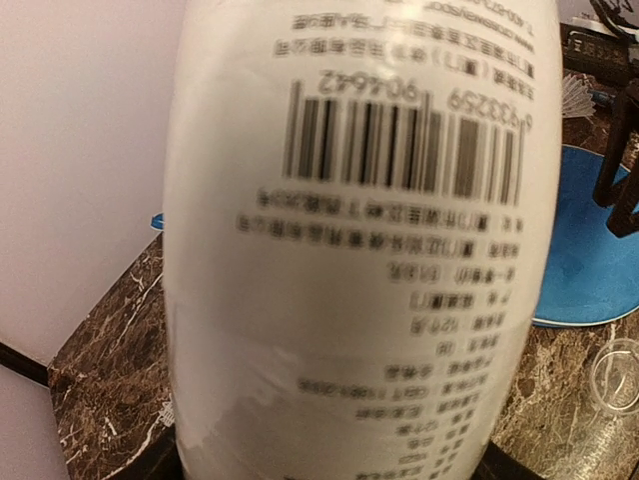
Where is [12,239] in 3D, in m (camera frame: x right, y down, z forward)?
(-0.505, -0.003, 0.426)

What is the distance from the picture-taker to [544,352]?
234mm

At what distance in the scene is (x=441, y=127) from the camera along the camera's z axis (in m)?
0.040

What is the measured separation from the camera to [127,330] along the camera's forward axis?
0.463 m

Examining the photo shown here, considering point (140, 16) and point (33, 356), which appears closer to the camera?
point (140, 16)

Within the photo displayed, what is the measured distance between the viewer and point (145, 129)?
520 millimetres

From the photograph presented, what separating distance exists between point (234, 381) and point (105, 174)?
58.2 centimetres

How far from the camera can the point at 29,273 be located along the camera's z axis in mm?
464

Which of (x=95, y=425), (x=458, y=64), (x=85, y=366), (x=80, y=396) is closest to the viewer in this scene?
(x=458, y=64)

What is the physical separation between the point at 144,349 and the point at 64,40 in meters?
0.486

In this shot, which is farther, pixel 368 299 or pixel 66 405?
pixel 66 405

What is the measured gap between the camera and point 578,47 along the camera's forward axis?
11.0 centimetres

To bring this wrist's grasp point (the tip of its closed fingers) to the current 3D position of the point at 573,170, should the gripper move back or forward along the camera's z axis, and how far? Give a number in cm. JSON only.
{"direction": "forward", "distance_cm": 19.9}

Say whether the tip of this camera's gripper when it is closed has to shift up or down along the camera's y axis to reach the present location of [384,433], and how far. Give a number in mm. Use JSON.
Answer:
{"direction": "up", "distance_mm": 25}

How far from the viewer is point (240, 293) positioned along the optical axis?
48mm

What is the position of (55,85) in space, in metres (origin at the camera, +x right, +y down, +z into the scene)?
(-0.396, -0.241, 0.391)

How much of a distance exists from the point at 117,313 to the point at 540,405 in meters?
0.583

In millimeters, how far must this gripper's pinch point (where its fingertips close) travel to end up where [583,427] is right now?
249

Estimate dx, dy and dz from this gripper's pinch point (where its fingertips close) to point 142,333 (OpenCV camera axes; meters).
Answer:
(-0.248, 0.080, 0.354)

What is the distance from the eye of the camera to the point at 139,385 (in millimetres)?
390

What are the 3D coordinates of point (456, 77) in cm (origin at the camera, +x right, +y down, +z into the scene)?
(1.9, -2.2, 3.9)

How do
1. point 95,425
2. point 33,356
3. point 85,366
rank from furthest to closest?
1. point 33,356
2. point 85,366
3. point 95,425

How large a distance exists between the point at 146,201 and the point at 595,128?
0.727m

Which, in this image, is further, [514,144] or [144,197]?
[144,197]

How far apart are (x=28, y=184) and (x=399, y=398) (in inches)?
24.08

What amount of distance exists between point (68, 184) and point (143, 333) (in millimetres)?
279

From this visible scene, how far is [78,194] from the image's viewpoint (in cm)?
48.4
